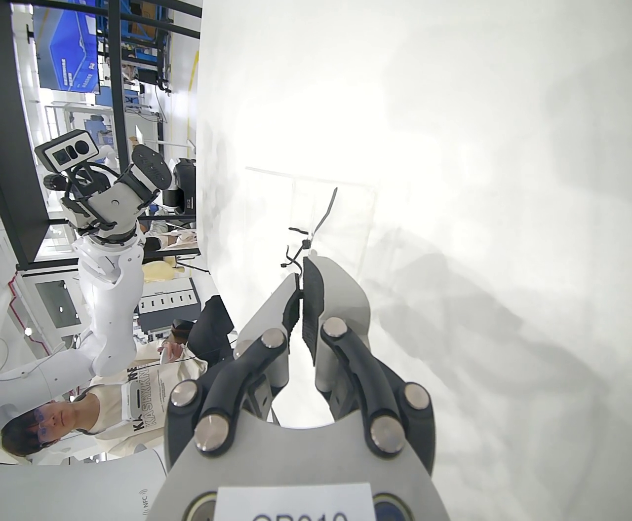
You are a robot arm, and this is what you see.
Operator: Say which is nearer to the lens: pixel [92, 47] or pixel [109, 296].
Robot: pixel [109, 296]
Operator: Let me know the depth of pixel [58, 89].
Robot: 268.2 cm
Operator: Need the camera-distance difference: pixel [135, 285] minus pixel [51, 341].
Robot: -325.1 cm
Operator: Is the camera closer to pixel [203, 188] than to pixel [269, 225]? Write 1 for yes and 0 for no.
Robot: 0
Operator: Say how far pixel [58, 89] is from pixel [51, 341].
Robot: 380.0 cm
